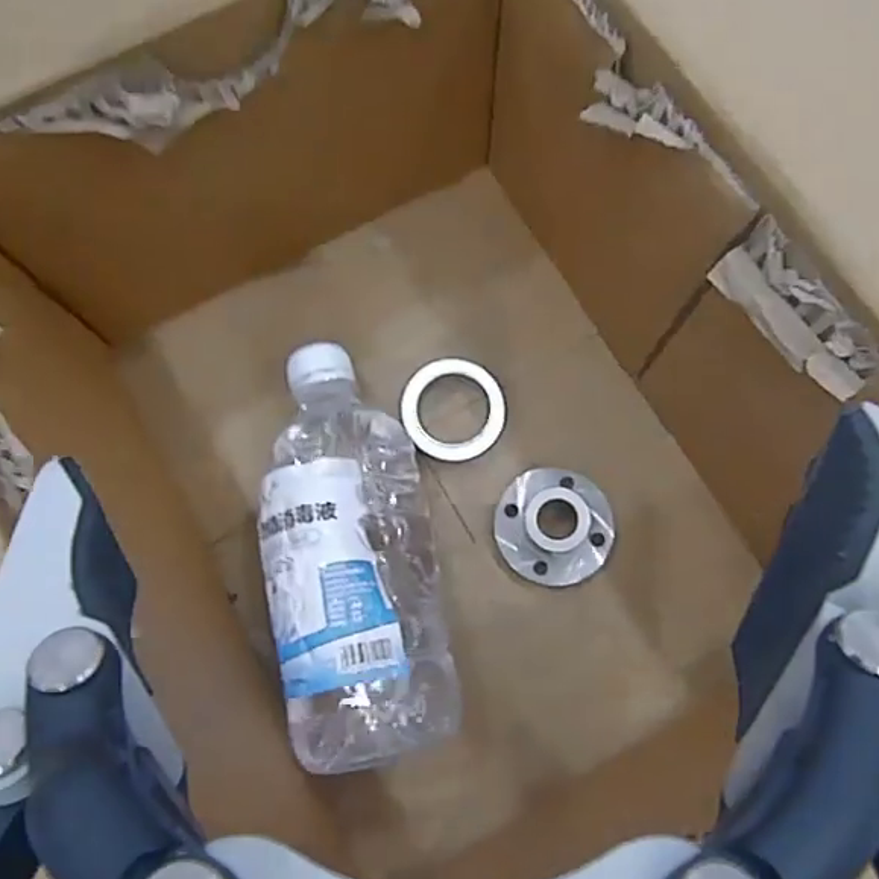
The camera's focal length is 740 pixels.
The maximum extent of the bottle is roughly 17 centimetres.
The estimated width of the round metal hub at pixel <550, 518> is 6 centimetres.
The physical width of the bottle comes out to 7 centimetres.
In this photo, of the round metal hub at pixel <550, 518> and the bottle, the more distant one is the round metal hub.
